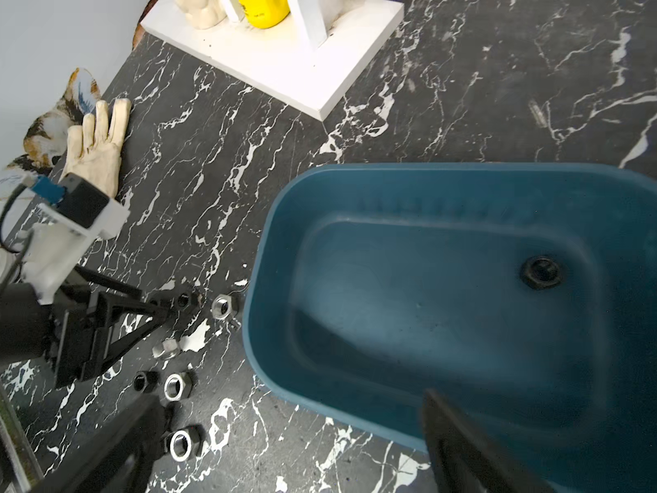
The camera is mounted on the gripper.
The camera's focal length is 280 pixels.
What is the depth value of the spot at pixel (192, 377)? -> Maybe 10.4 in.
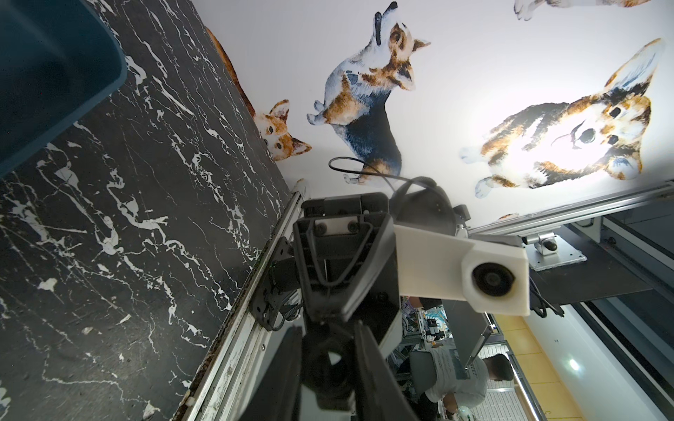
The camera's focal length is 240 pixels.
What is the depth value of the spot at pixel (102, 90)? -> Maybe 8.9 in.
